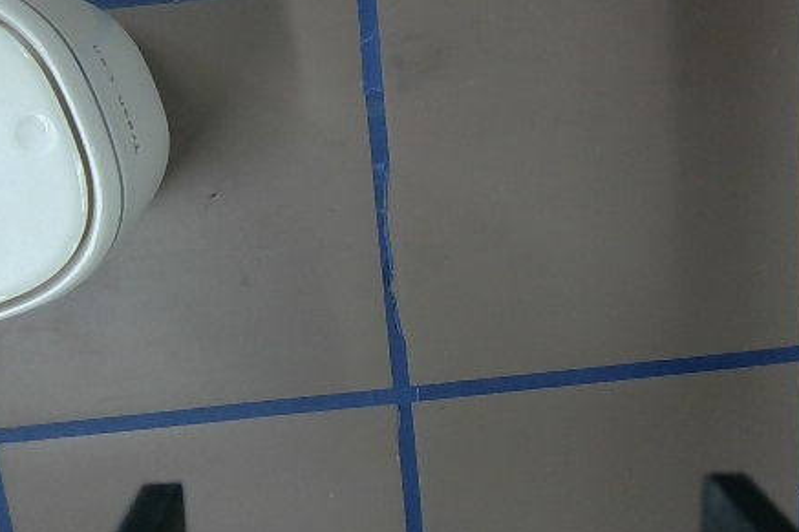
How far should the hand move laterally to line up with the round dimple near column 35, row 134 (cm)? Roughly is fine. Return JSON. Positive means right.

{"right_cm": -14}

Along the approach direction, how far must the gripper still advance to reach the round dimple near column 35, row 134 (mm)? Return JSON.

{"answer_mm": 161}

